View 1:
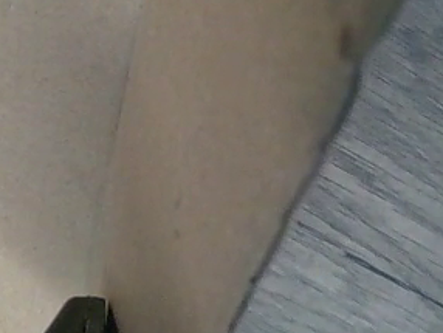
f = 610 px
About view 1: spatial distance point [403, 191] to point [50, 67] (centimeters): 13.6
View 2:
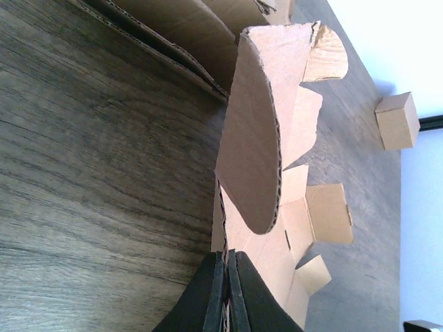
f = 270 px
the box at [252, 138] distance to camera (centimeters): 8.2
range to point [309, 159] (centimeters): 39.4
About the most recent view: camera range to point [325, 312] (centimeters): 38.9
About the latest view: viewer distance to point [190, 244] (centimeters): 23.3
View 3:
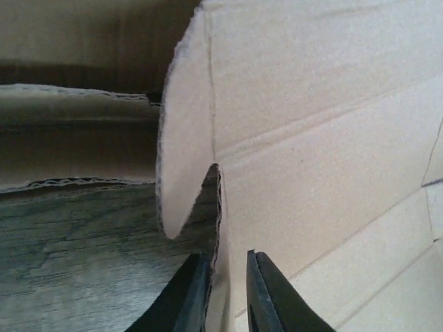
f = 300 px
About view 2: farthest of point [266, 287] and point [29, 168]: point [29, 168]
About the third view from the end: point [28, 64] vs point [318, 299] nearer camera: point [28, 64]
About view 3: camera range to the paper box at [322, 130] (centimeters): 12.1
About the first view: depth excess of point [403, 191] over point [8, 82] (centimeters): 6.7
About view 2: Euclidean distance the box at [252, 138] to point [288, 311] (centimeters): 30.2
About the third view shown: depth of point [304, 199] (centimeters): 13.6
